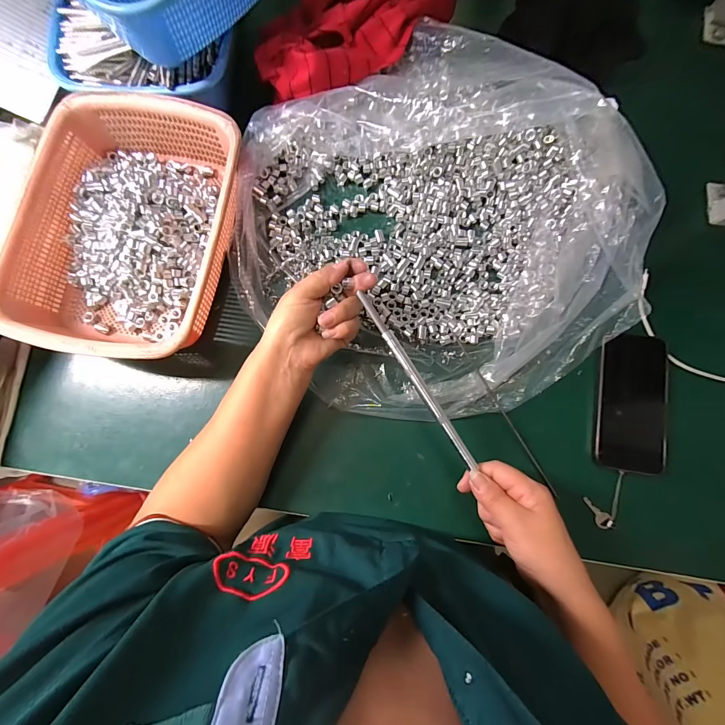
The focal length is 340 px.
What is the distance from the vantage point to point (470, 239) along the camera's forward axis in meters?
0.425

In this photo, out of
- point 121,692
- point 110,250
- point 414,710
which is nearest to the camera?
point 121,692

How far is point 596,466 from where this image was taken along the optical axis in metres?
0.386

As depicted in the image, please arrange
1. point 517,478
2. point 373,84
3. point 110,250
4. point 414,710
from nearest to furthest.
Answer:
point 414,710, point 517,478, point 110,250, point 373,84

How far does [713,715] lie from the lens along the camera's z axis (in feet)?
2.229

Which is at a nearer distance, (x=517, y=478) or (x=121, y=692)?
(x=121, y=692)

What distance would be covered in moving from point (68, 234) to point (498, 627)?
57.1 cm

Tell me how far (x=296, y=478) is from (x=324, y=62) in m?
0.472

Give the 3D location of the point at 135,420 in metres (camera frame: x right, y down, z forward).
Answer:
(-0.264, 0.067, 0.391)

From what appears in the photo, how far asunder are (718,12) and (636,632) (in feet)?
4.092

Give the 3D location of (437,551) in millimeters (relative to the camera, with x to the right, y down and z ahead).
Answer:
(58, 147, 261)

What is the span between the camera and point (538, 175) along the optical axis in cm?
40.4

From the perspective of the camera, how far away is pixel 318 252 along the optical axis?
1.386 feet

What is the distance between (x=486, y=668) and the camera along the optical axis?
167 mm

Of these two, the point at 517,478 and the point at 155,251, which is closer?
the point at 517,478

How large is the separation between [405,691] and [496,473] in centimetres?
20.0

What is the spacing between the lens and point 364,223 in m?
0.438

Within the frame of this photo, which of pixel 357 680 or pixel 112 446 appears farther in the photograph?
pixel 112 446

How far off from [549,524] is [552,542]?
0.044 ft

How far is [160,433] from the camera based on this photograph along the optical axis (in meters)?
0.392

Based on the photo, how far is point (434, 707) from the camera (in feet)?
0.542

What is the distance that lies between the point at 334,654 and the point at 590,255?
0.445 m

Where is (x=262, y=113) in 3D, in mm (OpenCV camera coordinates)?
(-124, -309, 417)
